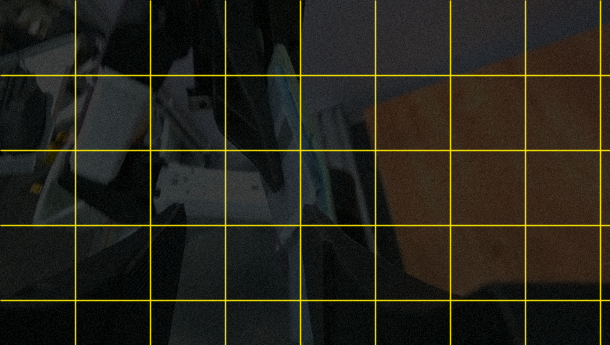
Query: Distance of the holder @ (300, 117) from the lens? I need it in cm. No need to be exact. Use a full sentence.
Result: Looking through the camera, the holder @ (300, 117) is about 21 centimetres away.
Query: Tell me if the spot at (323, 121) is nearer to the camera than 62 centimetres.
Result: No
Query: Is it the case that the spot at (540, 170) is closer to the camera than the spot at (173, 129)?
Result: Yes
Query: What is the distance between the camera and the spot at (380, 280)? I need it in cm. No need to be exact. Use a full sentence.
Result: The picture puts the spot at (380, 280) at a depth of 8 centimetres.
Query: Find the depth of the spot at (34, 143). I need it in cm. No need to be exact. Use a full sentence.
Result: The depth of the spot at (34, 143) is 48 centimetres.
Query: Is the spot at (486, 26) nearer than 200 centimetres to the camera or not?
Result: Yes
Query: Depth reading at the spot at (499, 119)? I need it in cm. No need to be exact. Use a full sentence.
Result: The distance from the camera to the spot at (499, 119) is 67 centimetres.
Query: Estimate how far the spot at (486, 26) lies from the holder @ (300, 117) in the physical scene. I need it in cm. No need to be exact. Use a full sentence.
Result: The actual distance between the holder @ (300, 117) and the spot at (486, 26) is close to 64 centimetres.
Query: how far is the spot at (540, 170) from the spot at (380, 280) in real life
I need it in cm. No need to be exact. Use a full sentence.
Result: The straight-line distance between the spot at (380, 280) and the spot at (540, 170) is 60 centimetres.
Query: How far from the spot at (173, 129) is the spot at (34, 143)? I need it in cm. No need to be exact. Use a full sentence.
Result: As the crow flies, the spot at (34, 143) to the spot at (173, 129) is 35 centimetres.
